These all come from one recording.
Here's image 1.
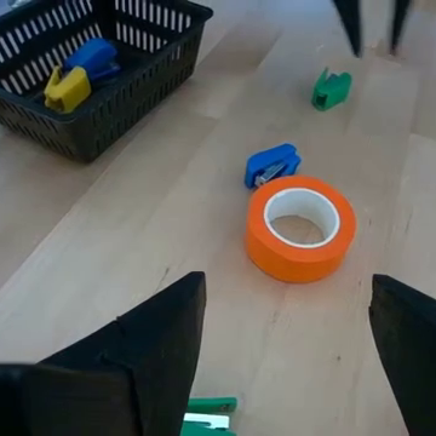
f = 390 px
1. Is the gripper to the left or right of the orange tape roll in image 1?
left
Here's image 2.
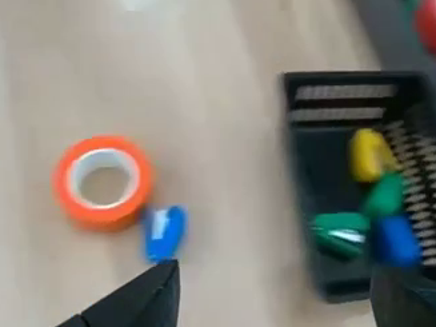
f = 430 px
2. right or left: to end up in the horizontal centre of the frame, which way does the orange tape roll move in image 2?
right
